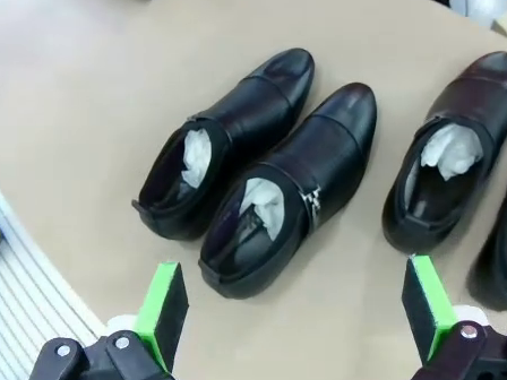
Prompt: To pick up the shoe at pixel column 290, row 193, how wide is it across?
Response: 8.8 cm

